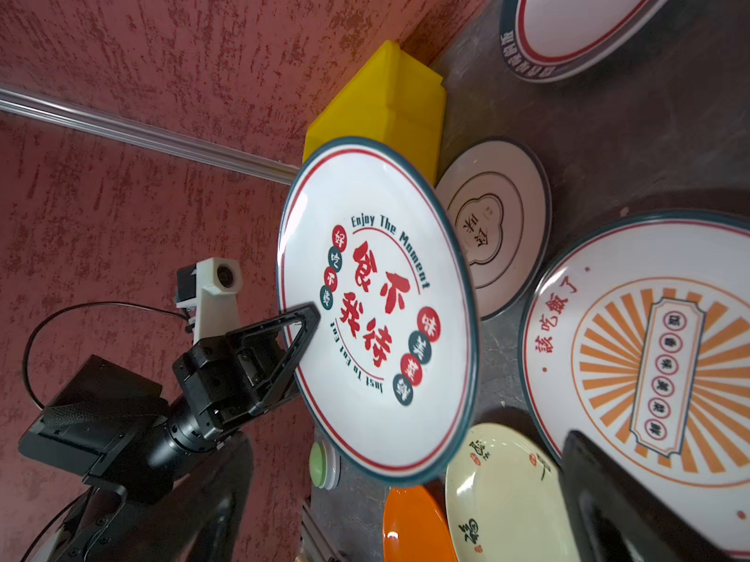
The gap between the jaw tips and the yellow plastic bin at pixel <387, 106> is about thirty-five centimetres.
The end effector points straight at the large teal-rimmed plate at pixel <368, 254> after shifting two centimetres left and one centimetre up.
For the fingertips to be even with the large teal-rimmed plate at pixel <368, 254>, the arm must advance thirteen centimetres.
